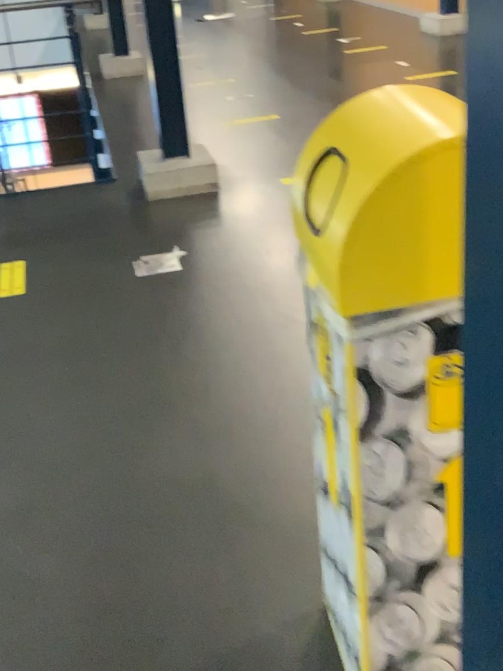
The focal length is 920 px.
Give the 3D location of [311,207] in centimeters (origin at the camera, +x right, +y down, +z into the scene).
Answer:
(9, -20, 146)

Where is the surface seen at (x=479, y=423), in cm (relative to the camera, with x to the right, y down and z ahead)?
(27, 10, 110)

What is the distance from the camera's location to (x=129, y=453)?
8.51 feet

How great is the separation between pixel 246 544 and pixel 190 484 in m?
0.31

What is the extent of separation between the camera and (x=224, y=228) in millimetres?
4226

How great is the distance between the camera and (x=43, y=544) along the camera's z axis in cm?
224

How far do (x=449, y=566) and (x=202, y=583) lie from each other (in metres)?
0.86

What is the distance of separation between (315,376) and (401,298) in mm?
379

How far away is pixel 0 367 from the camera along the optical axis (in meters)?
3.14

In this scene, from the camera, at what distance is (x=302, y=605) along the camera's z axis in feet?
6.47

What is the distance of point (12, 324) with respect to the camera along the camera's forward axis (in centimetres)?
346

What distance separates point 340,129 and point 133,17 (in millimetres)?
3412

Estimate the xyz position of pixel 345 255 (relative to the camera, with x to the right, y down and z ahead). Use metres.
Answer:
(0.14, -0.12, 1.41)

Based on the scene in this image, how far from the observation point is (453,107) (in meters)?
1.25

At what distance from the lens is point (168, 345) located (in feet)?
10.5

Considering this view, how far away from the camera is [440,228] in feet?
3.71
